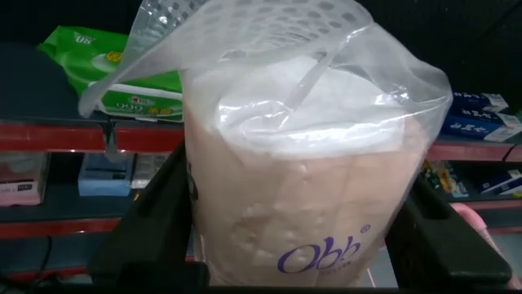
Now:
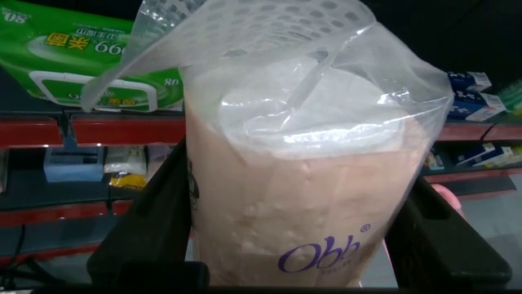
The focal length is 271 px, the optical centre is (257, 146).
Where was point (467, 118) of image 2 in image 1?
[486, 138]
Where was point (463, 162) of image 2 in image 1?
[489, 190]
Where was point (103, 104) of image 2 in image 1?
[143, 113]
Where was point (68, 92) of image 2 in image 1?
[116, 101]
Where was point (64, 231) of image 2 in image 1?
[87, 249]
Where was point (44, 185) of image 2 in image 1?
[76, 199]
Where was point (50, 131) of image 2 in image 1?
[96, 137]
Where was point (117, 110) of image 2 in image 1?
[154, 120]
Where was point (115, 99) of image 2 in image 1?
[154, 108]
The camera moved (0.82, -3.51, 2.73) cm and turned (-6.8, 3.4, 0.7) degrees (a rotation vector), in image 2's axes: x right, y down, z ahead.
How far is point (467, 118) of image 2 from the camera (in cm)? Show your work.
Match in image 1: (486, 138)
Lens distortion: small
With the camera's turn undone = (486, 138) rotated by (6.8, -3.4, -0.7) degrees = (462, 104)
Parallax in y = 104 − 118 = -14 px
Pixels from centre = 104 − 146 = -42 px
Depth = (focal length × move down − pixels from centre × move ahead) ÷ parallax = (271 × (-3.51) − (-42) × 2.73) ÷ (-14) = (-951.21 − (-114.66)) ÷ (-14) = -836.55 ÷ (-14) = 59.8 cm
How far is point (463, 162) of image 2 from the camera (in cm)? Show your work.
Match in image 1: (489, 190)
Lens distortion: small
With the camera's turn undone = (489, 190) rotated by (6.8, -3.4, -0.7) degrees = (460, 154)
Parallax in y = 154 − 162 = -8 px, too small to triangulate
Estimated depth ≈ 113.8 cm
